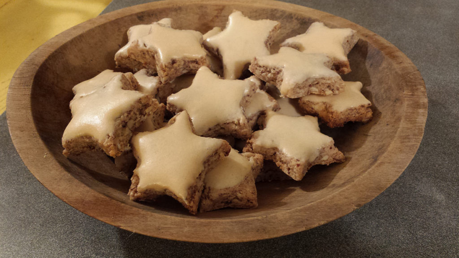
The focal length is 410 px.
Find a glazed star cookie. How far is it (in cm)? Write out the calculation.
Location: (174, 162)
Edge pixels: (128, 194), (222, 139)
Span in pixels = √((222 - 128)² + (194 - 139)²) = 109 px
Actual span ≈ 5.2 cm
Distance from the camera = focal length · actual span / span in pixels = 410 · 5.2 / 109 = 19.6 cm
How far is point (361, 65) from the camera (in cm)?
27.2
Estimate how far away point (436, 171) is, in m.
0.26
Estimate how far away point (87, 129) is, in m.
0.21
